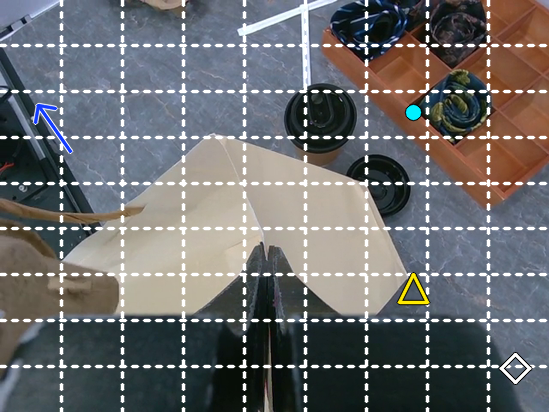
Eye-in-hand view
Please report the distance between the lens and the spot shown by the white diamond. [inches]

15.9 inches

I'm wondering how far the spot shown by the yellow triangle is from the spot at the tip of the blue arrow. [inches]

26.2 inches

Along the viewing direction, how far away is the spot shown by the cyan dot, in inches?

17.9 inches

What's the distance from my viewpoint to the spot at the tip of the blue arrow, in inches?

22.4 inches

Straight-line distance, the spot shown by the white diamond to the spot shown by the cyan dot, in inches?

13.6 inches

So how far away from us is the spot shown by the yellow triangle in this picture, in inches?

17.3 inches

